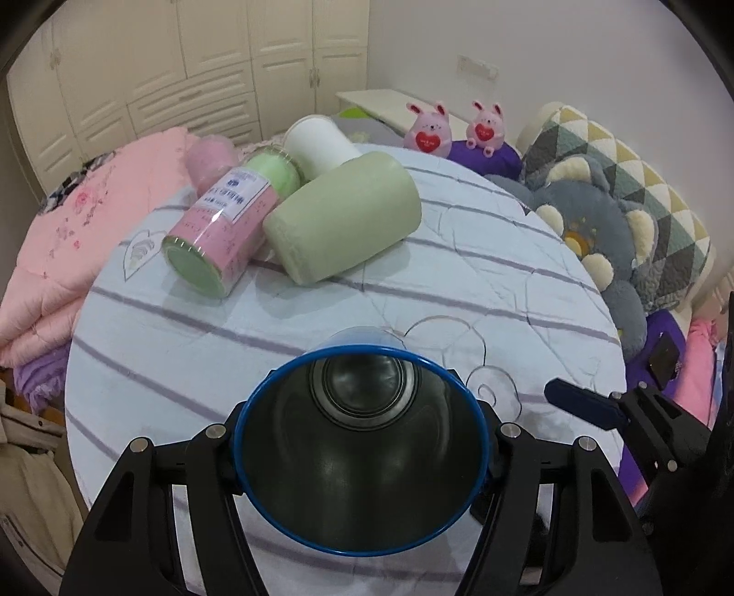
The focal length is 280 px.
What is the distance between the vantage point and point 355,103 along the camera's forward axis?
3.809ft

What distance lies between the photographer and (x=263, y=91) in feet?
4.310

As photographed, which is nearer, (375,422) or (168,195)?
(375,422)

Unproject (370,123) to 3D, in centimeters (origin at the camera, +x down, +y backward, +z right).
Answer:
(-74.5, -101.6, 4.3)

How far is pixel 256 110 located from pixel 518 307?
1.859m

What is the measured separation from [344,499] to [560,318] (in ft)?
0.731

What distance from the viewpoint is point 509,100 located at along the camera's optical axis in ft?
2.705

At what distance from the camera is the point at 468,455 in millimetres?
79

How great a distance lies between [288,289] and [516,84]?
1221 mm

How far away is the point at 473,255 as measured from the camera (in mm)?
239

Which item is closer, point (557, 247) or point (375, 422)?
point (375, 422)

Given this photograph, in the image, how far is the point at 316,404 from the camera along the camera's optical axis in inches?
4.39

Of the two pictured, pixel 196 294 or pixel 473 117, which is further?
pixel 473 117

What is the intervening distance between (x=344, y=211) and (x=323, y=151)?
104 mm

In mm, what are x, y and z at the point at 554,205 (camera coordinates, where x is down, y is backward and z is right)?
(-245, -569, 495)

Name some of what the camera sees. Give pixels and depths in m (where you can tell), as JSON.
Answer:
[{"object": "pink blanket", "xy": [69, 239]}, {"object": "pink-green canister", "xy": [230, 220], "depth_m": 0.176}, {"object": "green cylinder cushion", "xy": [344, 216], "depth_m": 0.178}, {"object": "white cup", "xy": [317, 142], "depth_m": 0.238}]

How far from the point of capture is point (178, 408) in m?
0.152

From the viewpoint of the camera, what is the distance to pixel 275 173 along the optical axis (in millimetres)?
210
